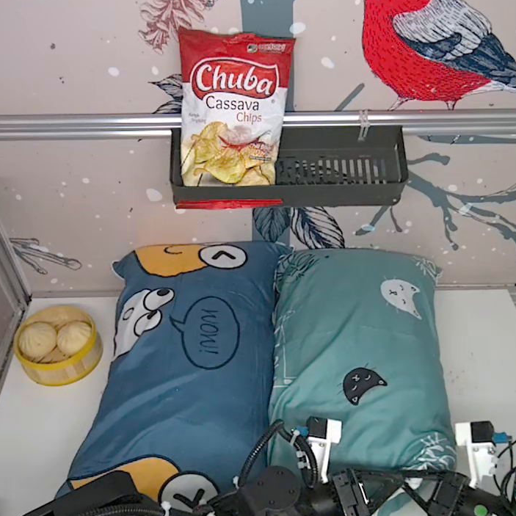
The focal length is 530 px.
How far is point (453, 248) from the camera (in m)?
1.21
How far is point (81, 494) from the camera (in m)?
0.50
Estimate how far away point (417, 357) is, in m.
0.92
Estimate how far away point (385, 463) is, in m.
0.80
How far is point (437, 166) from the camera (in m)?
1.05
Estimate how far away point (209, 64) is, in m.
0.84
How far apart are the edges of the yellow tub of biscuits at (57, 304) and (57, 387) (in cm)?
18.7
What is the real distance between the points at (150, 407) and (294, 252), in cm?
50.9
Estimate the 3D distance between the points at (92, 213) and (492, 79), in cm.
80.0
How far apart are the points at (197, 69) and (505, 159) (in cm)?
61.3
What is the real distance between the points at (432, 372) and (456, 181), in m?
0.42
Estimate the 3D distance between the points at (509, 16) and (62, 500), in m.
0.95
